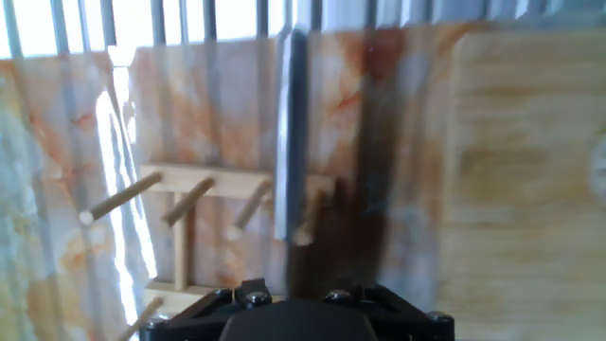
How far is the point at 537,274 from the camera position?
331mm

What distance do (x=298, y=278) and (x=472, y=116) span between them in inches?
7.66

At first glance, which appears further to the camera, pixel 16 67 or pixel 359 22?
pixel 16 67

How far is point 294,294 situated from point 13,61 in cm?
30.0

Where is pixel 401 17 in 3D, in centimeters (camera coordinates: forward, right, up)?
(30.8, 6.8, 10.7)

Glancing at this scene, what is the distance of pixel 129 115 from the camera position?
1.136ft

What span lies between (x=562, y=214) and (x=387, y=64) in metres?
0.169

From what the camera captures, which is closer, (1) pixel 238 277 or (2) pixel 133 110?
(2) pixel 133 110

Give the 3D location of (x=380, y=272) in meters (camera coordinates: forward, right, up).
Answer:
(0.363, 0.063, -0.090)

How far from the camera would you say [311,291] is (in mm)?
374

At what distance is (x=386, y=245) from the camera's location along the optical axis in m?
0.356

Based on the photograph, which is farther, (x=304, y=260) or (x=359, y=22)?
(x=304, y=260)

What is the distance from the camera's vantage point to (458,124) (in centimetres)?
30.7

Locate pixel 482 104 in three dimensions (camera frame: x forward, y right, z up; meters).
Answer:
(0.301, 0.124, 0.043)

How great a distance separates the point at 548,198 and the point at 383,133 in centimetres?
12.9

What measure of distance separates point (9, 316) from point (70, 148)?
0.191m

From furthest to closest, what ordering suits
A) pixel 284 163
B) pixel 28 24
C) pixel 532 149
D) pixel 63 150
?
pixel 63 150
pixel 28 24
pixel 532 149
pixel 284 163

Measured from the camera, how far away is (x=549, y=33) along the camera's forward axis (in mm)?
285

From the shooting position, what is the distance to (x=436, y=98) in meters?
0.320

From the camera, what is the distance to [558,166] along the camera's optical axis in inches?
12.10

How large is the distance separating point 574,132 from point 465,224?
0.098m

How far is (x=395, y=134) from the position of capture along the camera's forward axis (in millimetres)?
330

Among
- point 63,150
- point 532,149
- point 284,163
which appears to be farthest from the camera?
point 63,150
